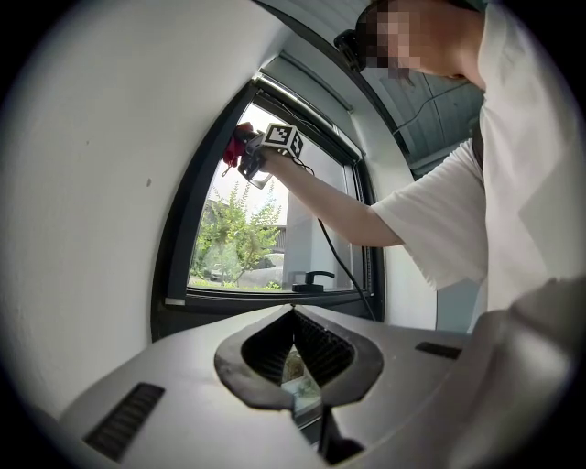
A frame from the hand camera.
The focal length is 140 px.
the cloth at pixel column 235, row 149 distance from viewpoint: 32.4 centimeters
depth reading for the spot at column 351, row 139: 65.6 centimeters
farther from lens, the spot at column 320, row 190 or the spot at column 310, row 146: The spot at column 310, row 146
viewer distance to the spot at column 216, row 142: 25.6 centimeters
